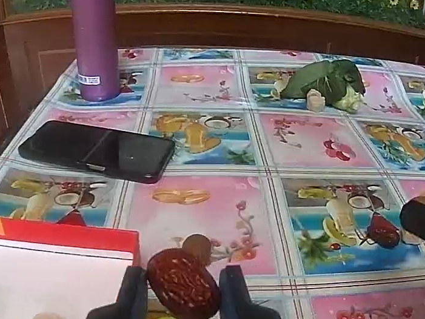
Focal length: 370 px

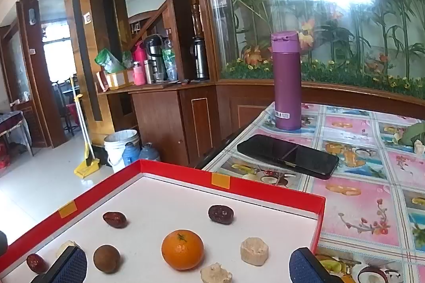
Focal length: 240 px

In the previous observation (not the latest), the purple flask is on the left.
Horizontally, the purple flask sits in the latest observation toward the right.
